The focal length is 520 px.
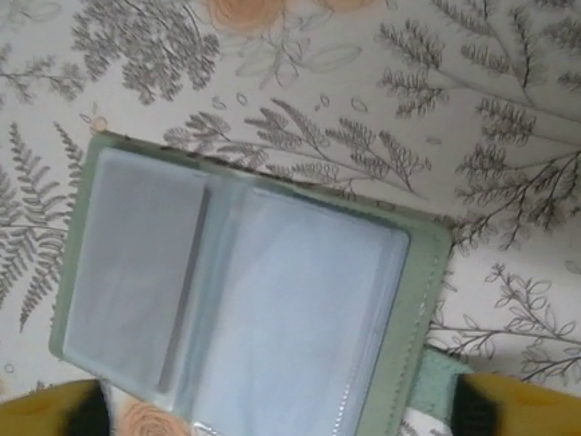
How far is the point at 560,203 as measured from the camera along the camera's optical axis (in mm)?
163

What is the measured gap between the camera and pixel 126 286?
0.730ft

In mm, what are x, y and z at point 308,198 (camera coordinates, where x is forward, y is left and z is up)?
(189, -6, 7)

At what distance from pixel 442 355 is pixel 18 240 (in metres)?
0.203

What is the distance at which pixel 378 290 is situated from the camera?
0.179m

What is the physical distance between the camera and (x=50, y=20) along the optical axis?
24.4cm

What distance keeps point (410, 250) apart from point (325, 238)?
0.029 meters

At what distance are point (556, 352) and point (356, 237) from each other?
7.1 cm

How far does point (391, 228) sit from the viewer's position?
177mm

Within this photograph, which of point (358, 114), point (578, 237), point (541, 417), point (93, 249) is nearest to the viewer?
point (541, 417)

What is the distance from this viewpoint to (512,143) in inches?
6.61

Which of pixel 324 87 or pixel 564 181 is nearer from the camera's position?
pixel 564 181

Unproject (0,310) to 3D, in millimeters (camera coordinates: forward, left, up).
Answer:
(258, 146, -47)

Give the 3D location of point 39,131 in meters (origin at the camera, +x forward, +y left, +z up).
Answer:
(0.247, 0.122, 0.042)

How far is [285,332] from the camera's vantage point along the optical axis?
19.2 cm

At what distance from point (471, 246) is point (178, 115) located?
0.413 ft

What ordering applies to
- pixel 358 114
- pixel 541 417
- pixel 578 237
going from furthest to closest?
pixel 358 114 > pixel 578 237 > pixel 541 417

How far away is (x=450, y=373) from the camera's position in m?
0.174

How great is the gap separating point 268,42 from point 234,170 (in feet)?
0.169

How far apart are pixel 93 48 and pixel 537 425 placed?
230mm

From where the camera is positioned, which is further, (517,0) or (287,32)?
(287,32)

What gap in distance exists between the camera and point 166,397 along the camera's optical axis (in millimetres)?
215

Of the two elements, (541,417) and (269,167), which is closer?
(541,417)
